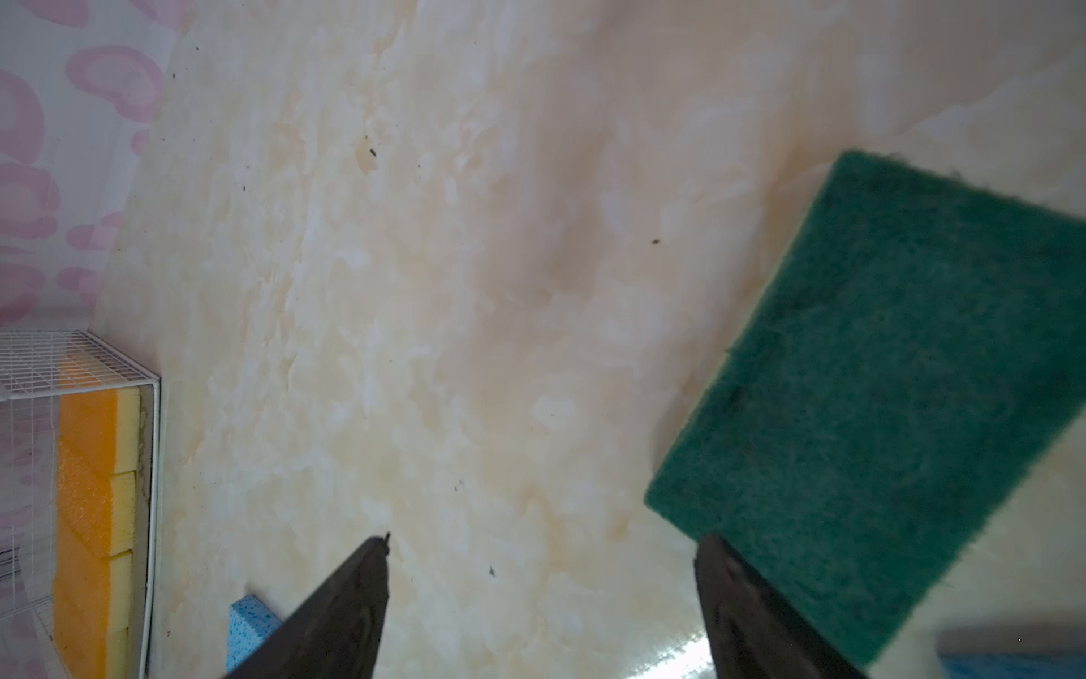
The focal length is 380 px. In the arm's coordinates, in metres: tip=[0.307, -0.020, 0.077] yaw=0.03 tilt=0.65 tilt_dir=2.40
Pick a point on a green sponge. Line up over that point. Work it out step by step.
Green sponge: at (899, 385)
Where the gripper would land: (616, 470)
Error right in the picture ≈ 0.083 m
Error up in the picture ≈ 0.039 m
Picture right, in the arm's axes = (cos(yaw), sin(yaw)) = (cos(0.03), sin(0.03)) = (1.000, 0.030)
Picture up, in the arm's axes = (-sin(yaw), cos(yaw)) = (-0.030, 1.000)
Move = error right × picture right + error up × picture up = 0.083 × (1.000, 0.030) + 0.039 × (-0.030, 1.000) = (0.082, 0.041) m
Target = tip + move = (0.307, -0.020) + (0.082, 0.041) = (0.389, 0.021) m
Distance to move = √(0.082² + 0.041²) = 0.092 m
Lined up before the move (within 0.02 m)? 0.092 ≥ 0.02, so no
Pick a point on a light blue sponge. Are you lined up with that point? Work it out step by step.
Light blue sponge: at (254, 621)
Where the gripper would land: (616, 470)
Error right in the picture ≈ -0.250 m
Error up in the picture ≈ -0.135 m
Picture right, in the arm's axes = (cos(yaw), sin(yaw)) = (cos(0.03), sin(0.03)) = (1.000, 0.030)
Picture up, in the arm's axes = (-sin(yaw), cos(yaw)) = (-0.030, 1.000)
Move = error right × picture right + error up × picture up = -0.250 × (1.000, 0.030) + (-0.135) × (-0.030, 1.000) = (-0.246, -0.143) m
Target = tip + move = (0.307, -0.020) + (-0.246, -0.143) = (0.061, -0.163) m
Distance to move = √((-0.246)² + (-0.143)²) = 0.285 m
Lined up (within 0.02 m)? 0.285 ≥ 0.02, so no
